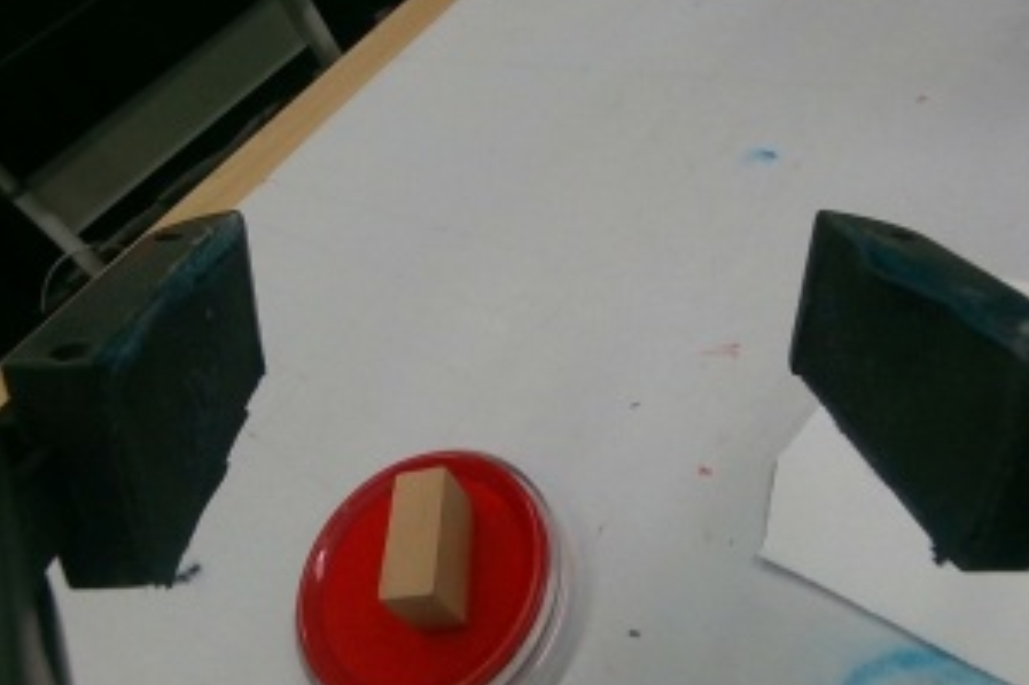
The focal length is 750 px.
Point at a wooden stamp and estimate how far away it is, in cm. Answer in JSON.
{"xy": [425, 549], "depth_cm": 18.5}
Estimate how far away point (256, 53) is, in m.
1.740
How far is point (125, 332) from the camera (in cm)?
7.4
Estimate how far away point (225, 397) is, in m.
0.096
